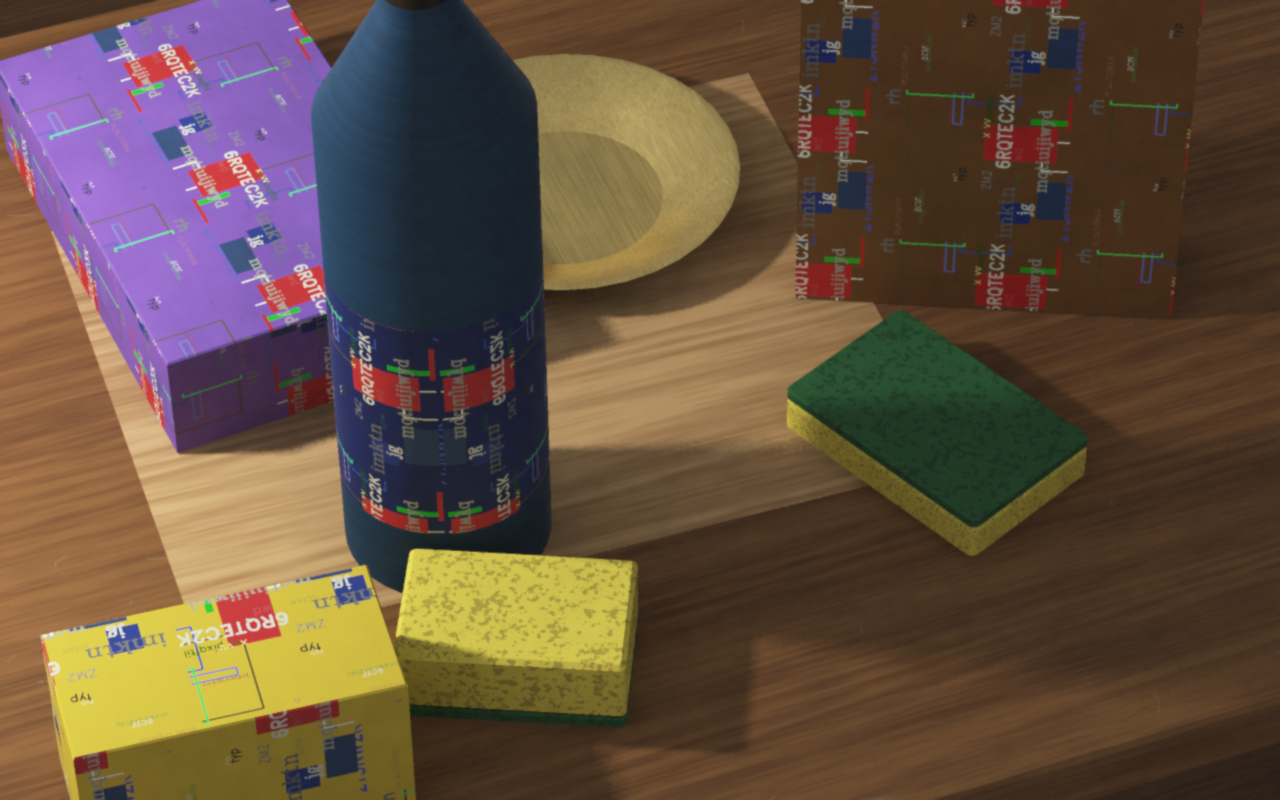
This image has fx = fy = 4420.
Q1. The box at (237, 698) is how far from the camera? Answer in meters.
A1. 1.71

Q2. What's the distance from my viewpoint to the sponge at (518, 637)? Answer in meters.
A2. 1.78

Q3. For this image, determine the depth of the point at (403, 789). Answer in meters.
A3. 1.76

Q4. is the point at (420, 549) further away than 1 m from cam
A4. Yes

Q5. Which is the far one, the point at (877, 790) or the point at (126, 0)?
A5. point at (126, 0)

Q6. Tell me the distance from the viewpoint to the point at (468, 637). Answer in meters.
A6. 1.78

